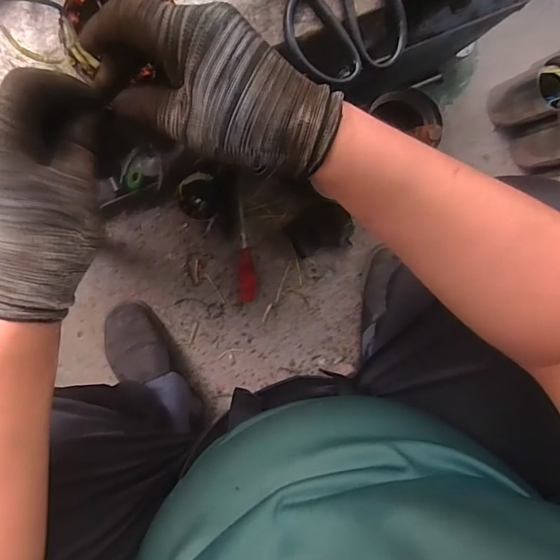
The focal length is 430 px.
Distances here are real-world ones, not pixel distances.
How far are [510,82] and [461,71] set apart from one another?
0.088 m

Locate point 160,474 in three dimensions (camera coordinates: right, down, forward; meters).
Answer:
(-0.118, 0.185, 0.424)

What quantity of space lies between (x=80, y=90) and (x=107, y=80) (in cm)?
2.4

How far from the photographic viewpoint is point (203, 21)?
21.7cm

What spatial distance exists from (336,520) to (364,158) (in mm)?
210

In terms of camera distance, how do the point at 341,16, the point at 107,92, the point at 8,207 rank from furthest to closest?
1. the point at 341,16
2. the point at 107,92
3. the point at 8,207

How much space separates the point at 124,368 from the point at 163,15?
0.618 m

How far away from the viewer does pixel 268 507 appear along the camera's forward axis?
28.5 cm

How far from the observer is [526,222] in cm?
27.7

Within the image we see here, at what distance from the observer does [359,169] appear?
0.853 feet

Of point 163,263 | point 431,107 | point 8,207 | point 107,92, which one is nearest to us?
point 8,207

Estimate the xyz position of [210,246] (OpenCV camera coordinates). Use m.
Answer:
(-0.133, -0.066, 0.793)

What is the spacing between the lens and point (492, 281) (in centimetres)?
29.0

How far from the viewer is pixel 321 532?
0.860ft

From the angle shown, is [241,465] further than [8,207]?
Yes

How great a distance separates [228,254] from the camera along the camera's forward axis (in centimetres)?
79.3

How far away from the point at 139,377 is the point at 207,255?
0.784 ft

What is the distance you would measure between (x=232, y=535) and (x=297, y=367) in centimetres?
58.1

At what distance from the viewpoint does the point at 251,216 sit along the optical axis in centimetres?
79.6

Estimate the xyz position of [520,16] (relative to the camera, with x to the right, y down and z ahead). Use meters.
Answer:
(0.447, -0.497, 0.802)

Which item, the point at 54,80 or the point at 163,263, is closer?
the point at 54,80

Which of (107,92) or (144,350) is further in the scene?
(144,350)

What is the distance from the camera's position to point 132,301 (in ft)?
2.477
